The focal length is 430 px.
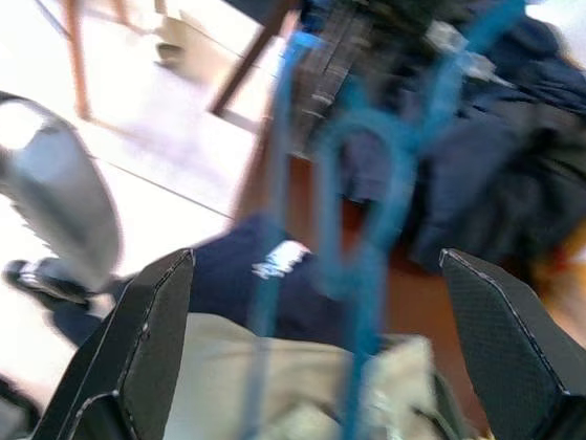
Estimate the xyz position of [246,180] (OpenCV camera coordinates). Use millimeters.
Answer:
(-43, -36, 390)

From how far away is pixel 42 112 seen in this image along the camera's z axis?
0.374 metres

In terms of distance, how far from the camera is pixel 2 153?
0.348 m

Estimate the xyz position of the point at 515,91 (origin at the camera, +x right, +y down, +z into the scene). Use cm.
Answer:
(22.7, -13.2, 43.0)

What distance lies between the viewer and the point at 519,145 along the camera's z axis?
39.6 cm

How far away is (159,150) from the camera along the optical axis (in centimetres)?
117.7

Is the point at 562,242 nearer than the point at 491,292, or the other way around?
the point at 491,292

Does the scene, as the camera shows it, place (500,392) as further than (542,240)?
No

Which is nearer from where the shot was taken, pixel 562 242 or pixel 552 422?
pixel 552 422

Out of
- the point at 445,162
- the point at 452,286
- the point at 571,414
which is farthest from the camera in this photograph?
the point at 445,162

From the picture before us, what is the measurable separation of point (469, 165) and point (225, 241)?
234mm

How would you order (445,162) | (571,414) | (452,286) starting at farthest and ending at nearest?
(445,162)
(452,286)
(571,414)

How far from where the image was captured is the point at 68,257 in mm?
508

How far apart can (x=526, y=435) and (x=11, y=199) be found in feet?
1.438

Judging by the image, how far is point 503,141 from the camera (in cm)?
39.4

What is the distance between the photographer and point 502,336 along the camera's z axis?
0.274ft

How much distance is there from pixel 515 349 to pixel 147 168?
1158mm

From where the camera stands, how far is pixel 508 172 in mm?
392

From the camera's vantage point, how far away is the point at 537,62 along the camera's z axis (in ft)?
1.445

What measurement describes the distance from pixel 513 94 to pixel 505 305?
41.4 cm

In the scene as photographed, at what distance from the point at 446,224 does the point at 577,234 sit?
0.499ft

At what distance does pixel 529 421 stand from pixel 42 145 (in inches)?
16.07

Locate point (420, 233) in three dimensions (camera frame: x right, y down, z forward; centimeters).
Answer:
(12.4, 1.2, 41.2)
